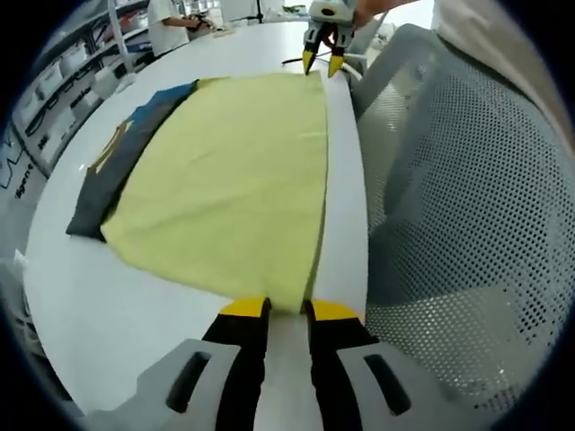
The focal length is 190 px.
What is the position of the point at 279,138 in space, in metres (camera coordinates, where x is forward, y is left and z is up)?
(0.198, 0.013, 0.084)

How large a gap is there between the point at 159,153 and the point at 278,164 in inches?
6.45

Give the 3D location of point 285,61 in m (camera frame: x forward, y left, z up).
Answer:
(0.329, 0.014, 0.348)

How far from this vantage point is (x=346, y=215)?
15.6 cm

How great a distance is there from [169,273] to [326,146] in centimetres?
19.6

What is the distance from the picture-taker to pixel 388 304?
4.70 inches

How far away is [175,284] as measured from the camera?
0.128 meters

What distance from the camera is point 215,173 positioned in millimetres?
177

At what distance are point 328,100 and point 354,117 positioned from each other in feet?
0.168

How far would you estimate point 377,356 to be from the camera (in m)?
0.051

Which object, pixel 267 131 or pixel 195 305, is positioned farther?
pixel 267 131

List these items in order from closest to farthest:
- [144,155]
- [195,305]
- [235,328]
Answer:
[235,328]
[195,305]
[144,155]

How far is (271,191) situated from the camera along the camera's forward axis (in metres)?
0.166

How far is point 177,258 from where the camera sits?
138 millimetres

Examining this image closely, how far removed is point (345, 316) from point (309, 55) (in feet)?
1.267

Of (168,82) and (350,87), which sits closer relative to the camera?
(350,87)

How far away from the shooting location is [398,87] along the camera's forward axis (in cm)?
17.3
